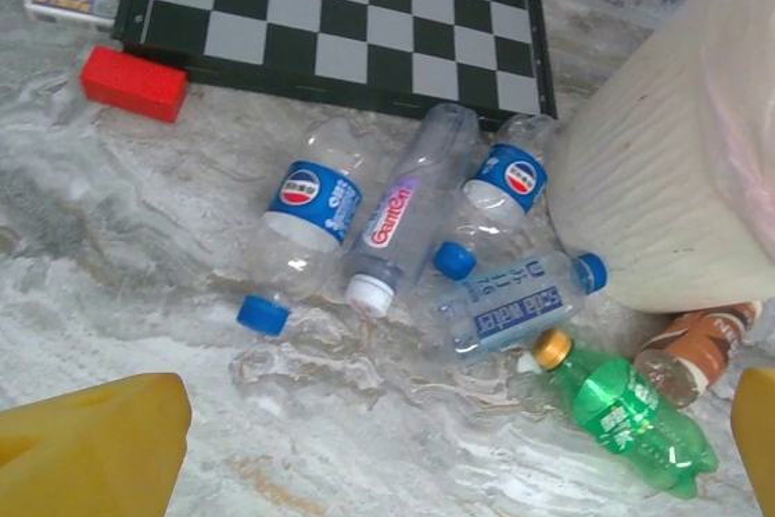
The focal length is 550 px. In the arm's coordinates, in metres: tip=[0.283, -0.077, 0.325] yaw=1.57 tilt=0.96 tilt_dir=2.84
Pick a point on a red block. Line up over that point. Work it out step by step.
Red block: at (133, 83)
Going straight down, the gripper lands at: (274, 442)
Error right in the image ≈ -0.128 m
Error up in the image ≈ 0.224 m
Image right, in the arm's axes = (cos(yaw), sin(yaw)) = (cos(1.57), sin(1.57)) = (0.001, 1.000)
Image up, in the arm's axes = (-sin(yaw), cos(yaw)) = (-1.000, 0.001)
Move = error right · image right + error up · image up = -0.128 · (0.001, 1.000) + 0.224 · (-1.000, 0.001) = (-0.224, -0.128) m
Target = tip + move = (0.283, -0.077) + (-0.224, -0.128) = (0.059, -0.205) m
Length of the move = √((-0.224)² + (-0.128)²) = 0.258 m
Lined up before the move (within 0.02 m)? 0.258 ≥ 0.02, so no
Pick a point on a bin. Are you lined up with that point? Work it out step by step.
Bin: at (666, 183)
Going straight down, the gripper lands at: (274, 442)
Error right in the image ≈ 0.218 m
Error up in the image ≈ 0.158 m
Image right, in the arm's axes = (cos(yaw), sin(yaw)) = (cos(1.57), sin(1.57)) = (0.001, 1.000)
Image up, in the arm's axes = (-sin(yaw), cos(yaw)) = (-1.000, 0.001)
Move = error right · image right + error up · image up = 0.218 · (0.001, 1.000) + 0.158 · (-1.000, 0.001) = (-0.158, 0.218) m
Target = tip + move = (0.283, -0.077) + (-0.158, 0.218) = (0.125, 0.141) m
Length of the move = √((-0.158)² + 0.218²) = 0.269 m
Lined up (within 0.02 m)? 0.269 ≥ 0.02, so no
